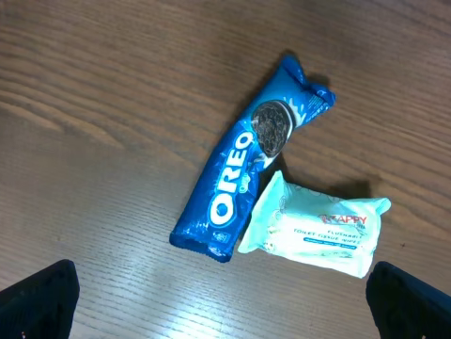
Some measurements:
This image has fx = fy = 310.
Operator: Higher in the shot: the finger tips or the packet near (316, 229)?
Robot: The packet near (316, 229).
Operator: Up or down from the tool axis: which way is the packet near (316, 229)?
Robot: Down.
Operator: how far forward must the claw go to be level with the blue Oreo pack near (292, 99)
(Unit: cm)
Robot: Roughly 19.1 cm.
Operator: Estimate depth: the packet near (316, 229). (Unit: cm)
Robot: Roughly 26.1 cm.
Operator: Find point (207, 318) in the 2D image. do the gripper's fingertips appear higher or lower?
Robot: Higher.
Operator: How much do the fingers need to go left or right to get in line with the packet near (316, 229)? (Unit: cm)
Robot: 8.1 cm to the right.
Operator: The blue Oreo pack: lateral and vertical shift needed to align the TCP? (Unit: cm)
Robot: 6.1 cm to the right, 1.1 cm up.
